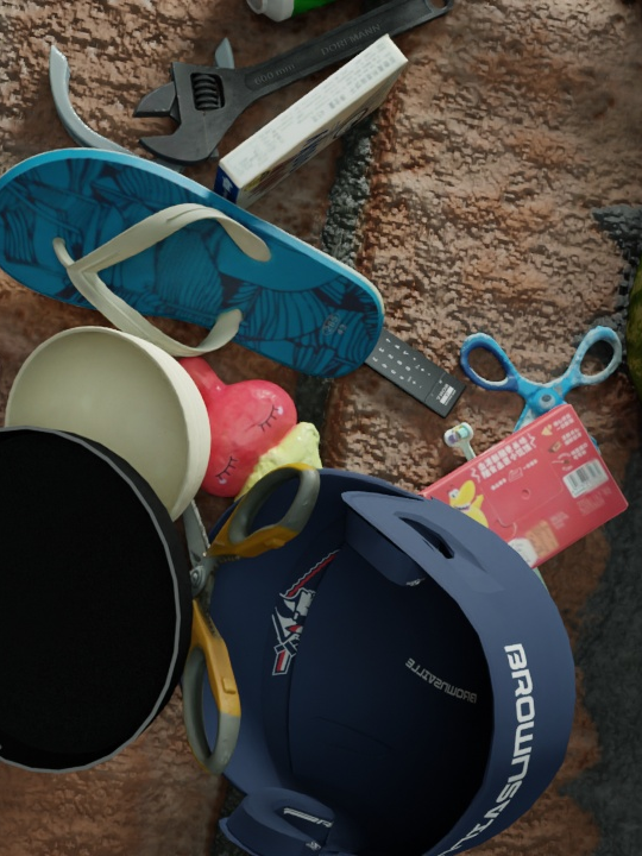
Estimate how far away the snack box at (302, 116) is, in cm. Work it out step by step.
Edges: (216, 193), (401, 51)
Actual size across the line of sight ~ 16.6 cm
Size in pixels = sqrt((401 - 216)**2 + (193 - 51)**2) = 233 px
Focal length ~ 1090 px
Depth = focal length * actual size / size in pixels = 1090 * 16.6 / 233 = 77.7 cm
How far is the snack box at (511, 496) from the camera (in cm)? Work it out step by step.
Edges: (425, 497), (569, 404)
Actual size across the line of sight ~ 12.4 cm
Size in pixels = sqrt((569 - 425)**2 + (497 - 404)**2) = 171 px
Depth = focal length * actual size / size in pixels = 1090 * 12.4 / 171 = 79.0 cm
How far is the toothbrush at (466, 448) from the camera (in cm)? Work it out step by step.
Edges: (461, 423), (537, 575)
Actual size across the line of sight ~ 12.6 cm
Size in pixels = sqrt((537 - 461)**2 + (575 - 423)**2) = 170 px
Depth = focal length * actual size / size in pixels = 1090 * 12.6 / 170 = 80.8 cm
